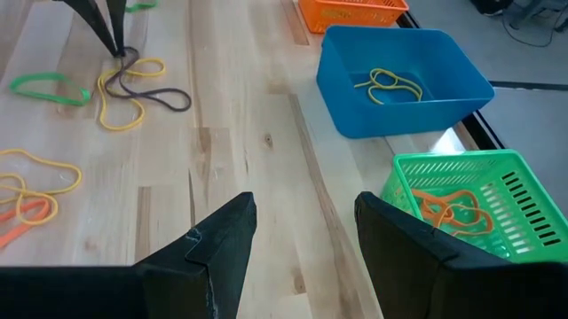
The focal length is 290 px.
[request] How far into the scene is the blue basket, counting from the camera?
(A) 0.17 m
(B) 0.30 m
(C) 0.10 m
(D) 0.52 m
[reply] (B)
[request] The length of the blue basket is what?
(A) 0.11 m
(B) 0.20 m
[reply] (B)
